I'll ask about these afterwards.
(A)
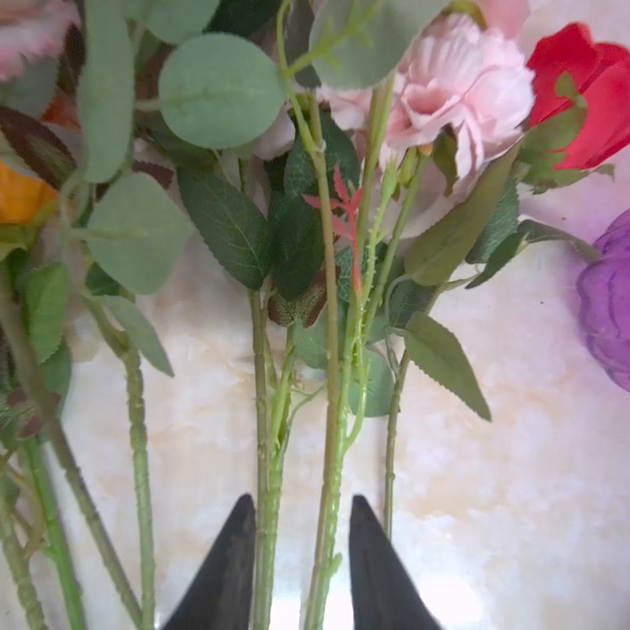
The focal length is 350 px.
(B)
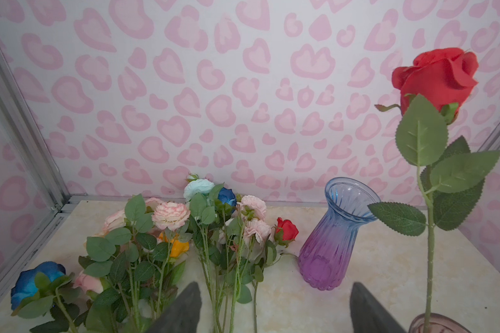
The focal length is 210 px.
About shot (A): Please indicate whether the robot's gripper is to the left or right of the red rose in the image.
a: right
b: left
b
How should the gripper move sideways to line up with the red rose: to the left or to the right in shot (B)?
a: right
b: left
a
